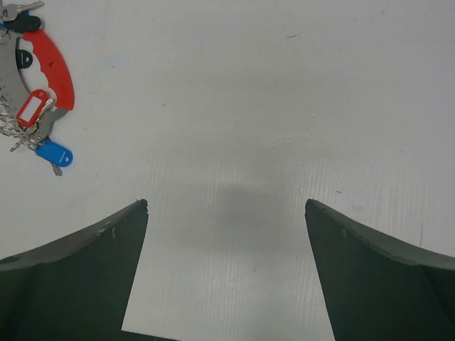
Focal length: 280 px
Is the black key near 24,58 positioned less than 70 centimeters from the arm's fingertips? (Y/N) Y.
